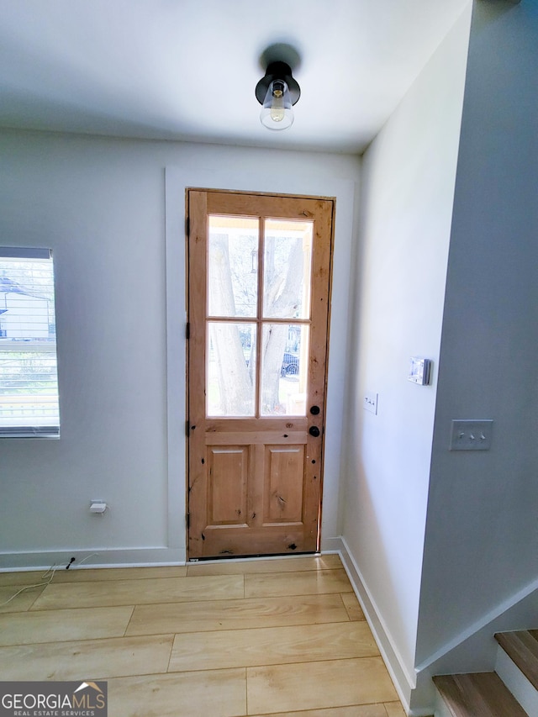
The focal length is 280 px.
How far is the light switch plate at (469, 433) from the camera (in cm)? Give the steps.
Edge pixels: (450, 434), (492, 434)
Physical size ≈ 15.0 cm
Apparent size = 492 - 450 = 42 px
Distance from the camera = focal length × physical size / apparent size = 280 × 15.0 / 42 = 100.0 cm
